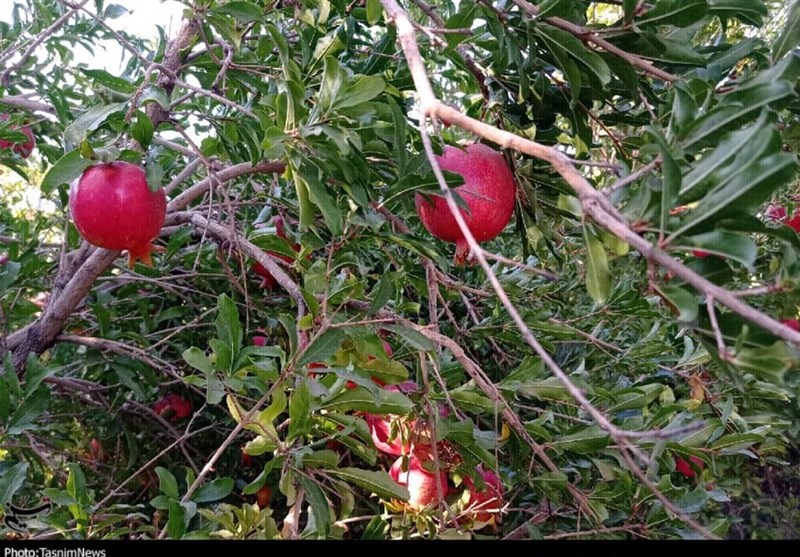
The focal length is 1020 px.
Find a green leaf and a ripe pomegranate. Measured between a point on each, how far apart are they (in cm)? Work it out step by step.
Green leaf: at (370, 401), depth ~ 81.9 cm
Ripe pomegranate: at (475, 194), depth ~ 83.1 cm
Difference across the image ~ 18.8 cm
Depth difference = 83.1 - 81.9 = 1.2 cm
Straight-line distance = sqrt(difference across the image**2 + depth difference**2) = sqrt(18.8**2 + 1.2**2) = 18.8 cm
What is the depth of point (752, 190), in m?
0.61
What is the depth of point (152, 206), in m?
0.91
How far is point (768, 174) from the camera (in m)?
0.60
